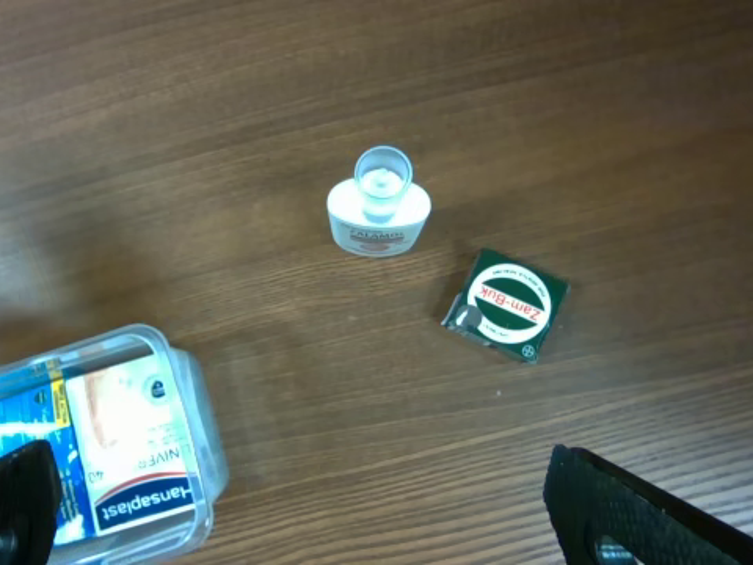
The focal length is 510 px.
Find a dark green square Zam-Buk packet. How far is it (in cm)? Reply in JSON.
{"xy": [502, 313], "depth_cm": 35.7}
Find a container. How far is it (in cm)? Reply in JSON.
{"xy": [134, 437], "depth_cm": 34.5}
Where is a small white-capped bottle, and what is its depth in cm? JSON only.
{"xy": [377, 203], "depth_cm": 28.5}
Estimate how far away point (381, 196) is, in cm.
27.8
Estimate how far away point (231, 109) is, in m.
0.433
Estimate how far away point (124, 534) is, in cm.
34.2
